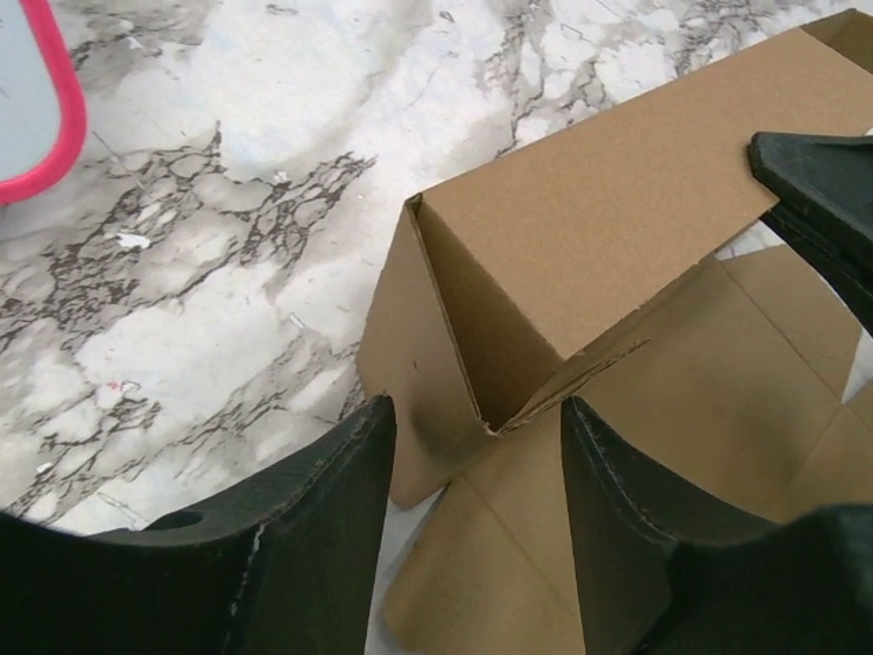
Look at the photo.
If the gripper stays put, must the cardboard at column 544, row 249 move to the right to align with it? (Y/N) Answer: N
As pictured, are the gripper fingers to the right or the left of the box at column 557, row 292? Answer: left
